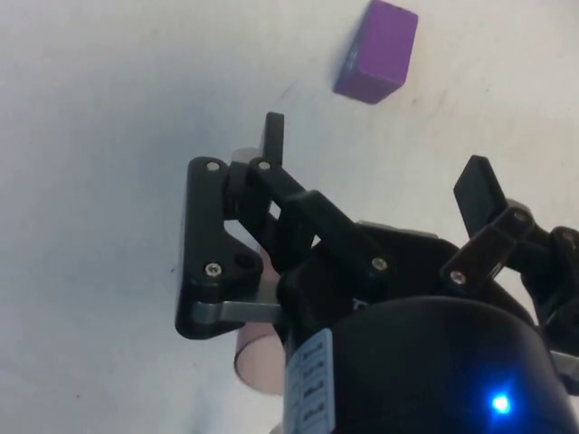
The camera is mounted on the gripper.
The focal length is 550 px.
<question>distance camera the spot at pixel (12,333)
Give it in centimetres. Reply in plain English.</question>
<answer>Along the camera's viewing axis, the spot at pixel (12,333) is 47.9 centimetres out.</answer>
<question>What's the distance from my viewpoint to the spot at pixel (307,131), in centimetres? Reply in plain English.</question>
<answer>The spot at pixel (307,131) appears at a camera distance of 35.4 centimetres.</answer>
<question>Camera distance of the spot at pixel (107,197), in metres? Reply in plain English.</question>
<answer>The spot at pixel (107,197) lies at roughly 0.386 metres from the camera.</answer>
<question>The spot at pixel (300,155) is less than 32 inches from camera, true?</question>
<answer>Yes</answer>
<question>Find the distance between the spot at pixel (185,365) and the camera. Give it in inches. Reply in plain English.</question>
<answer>Looking through the camera, the spot at pixel (185,365) is about 20.2 inches away.</answer>
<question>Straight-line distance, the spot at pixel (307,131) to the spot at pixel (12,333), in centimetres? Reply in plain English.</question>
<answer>The direct distance between the spot at pixel (307,131) and the spot at pixel (12,333) works out to 32.0 centimetres.</answer>
